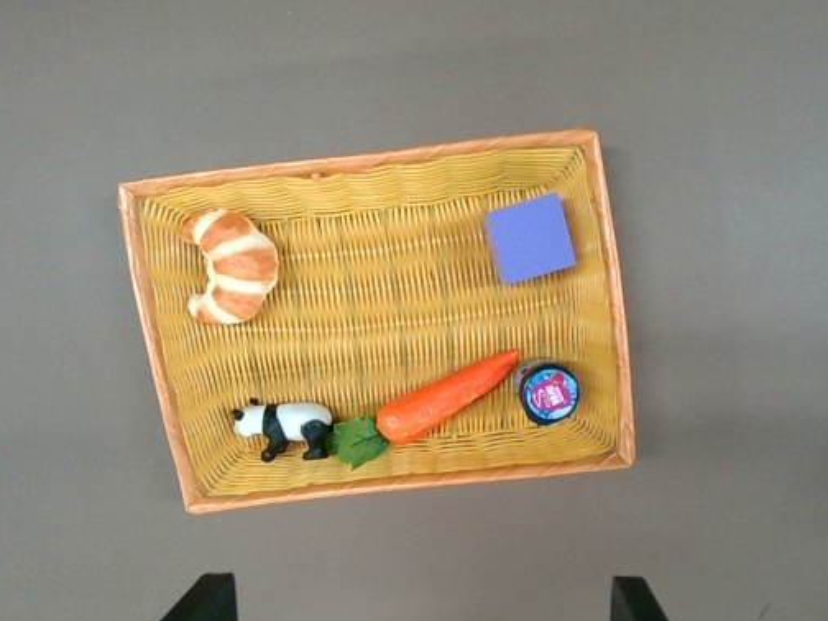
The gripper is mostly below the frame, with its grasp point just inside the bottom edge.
1. Move the end effector until it points at the basket seen at (x=390, y=299) — how far in each direction, sideways and vertical?
(1) 6 centimetres to the left / 9 centimetres up (2) 6 centimetres to the right / 9 centimetres up (3) 6 centimetres to the right / 9 centimetres down (4) 6 centimetres to the left / 9 centimetres down
1
2. How far in front of the tool tip does the blue block seen at (x=529, y=235) sit along the approach axis, ignoring sideways offset?
(1) 20 centimetres (2) 37 centimetres
2
3. gripper has to go right for the croissant seen at (x=240, y=255)?
(1) Yes (2) No
2
